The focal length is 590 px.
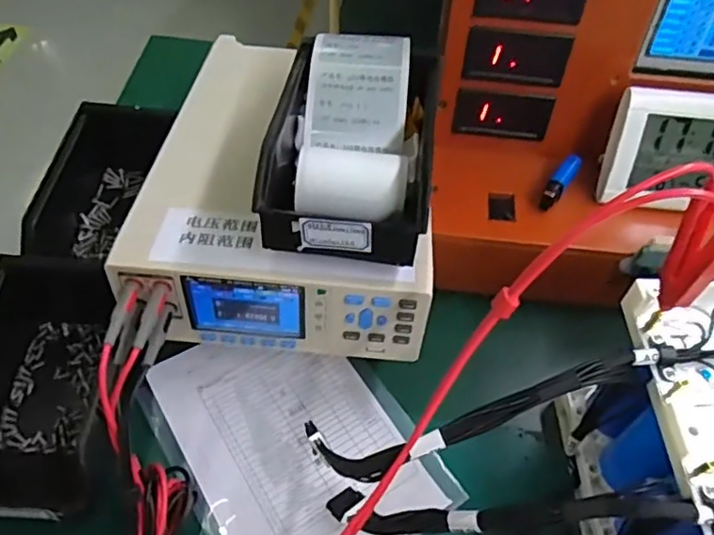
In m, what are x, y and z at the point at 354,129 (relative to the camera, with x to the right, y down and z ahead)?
(-0.002, -0.097, 0.416)

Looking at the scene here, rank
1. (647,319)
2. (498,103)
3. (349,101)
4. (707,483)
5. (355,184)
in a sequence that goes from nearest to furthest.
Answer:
1. (707,483)
2. (647,319)
3. (355,184)
4. (349,101)
5. (498,103)

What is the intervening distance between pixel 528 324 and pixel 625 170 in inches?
5.73

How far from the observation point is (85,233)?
1.823 feet

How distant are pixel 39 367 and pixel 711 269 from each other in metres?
0.473

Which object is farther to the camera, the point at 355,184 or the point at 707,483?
the point at 355,184

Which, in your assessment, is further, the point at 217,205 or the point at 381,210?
the point at 217,205

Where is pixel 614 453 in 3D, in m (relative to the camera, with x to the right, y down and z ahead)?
(0.180, 0.130, 0.415)

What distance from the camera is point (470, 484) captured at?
43.1cm

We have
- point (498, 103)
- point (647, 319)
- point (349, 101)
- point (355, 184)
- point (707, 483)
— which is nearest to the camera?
point (707, 483)

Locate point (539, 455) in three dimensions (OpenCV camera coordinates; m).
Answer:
(0.135, 0.140, 0.441)

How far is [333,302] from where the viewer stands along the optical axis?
394 millimetres

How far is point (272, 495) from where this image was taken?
16.83 inches

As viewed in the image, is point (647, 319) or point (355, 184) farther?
point (355, 184)

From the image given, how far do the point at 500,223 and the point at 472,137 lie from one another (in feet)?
0.279

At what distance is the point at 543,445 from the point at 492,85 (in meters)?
0.287

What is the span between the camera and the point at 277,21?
257.8 centimetres

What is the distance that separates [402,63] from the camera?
0.427m

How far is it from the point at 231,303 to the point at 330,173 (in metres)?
0.112

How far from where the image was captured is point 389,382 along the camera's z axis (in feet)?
1.568

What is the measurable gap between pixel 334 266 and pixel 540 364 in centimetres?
22.7

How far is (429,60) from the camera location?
0.428 meters

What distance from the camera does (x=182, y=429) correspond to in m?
0.451
